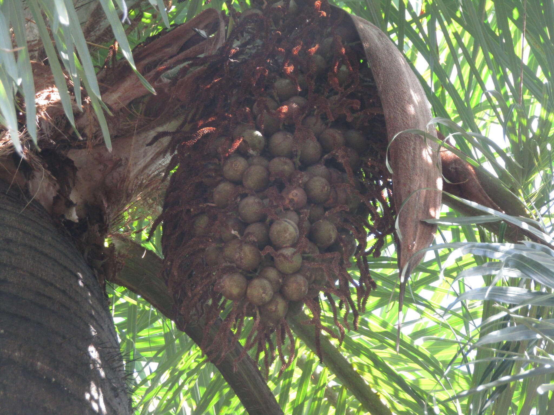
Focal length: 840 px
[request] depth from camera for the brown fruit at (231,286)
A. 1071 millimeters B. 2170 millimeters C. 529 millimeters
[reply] A
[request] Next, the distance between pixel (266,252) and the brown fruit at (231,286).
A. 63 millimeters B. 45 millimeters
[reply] A
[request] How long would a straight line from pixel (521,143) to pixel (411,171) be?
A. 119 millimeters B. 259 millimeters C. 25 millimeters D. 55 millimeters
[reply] B
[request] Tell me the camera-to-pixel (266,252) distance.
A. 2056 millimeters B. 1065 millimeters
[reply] B
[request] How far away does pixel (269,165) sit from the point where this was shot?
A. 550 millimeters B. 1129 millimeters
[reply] B
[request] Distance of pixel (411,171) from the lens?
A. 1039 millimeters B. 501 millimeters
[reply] A
